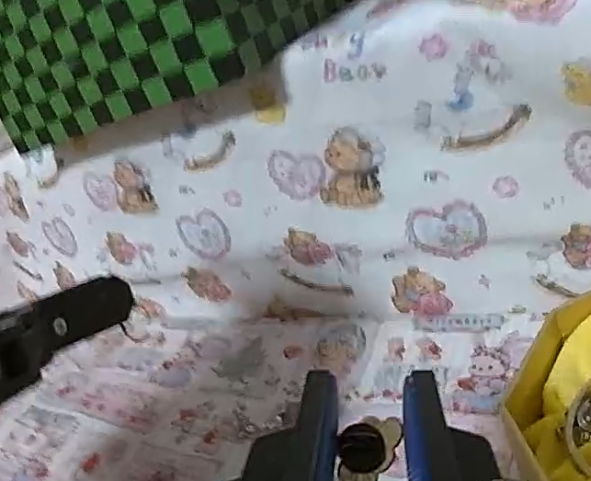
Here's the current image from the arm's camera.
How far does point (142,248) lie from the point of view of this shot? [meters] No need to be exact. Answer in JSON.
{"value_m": 0.34}

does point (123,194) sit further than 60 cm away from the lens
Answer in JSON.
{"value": false}

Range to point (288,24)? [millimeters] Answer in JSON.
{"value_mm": 243}

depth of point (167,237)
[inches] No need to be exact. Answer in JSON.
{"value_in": 13}

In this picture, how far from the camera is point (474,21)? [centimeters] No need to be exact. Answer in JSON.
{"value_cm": 19}

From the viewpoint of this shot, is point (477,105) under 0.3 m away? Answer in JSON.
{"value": true}

